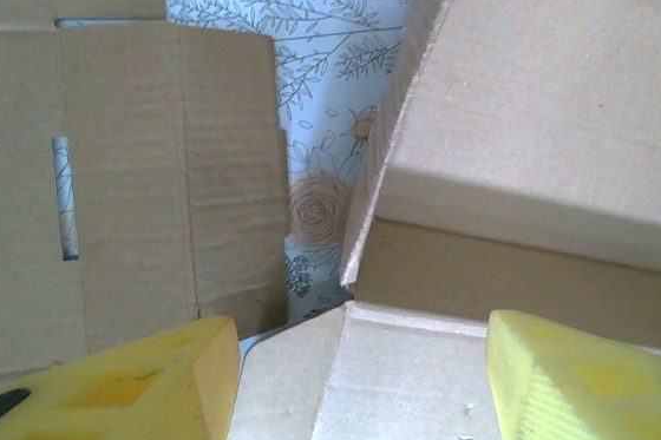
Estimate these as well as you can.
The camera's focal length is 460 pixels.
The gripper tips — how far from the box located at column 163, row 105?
The gap is 15.8 cm.
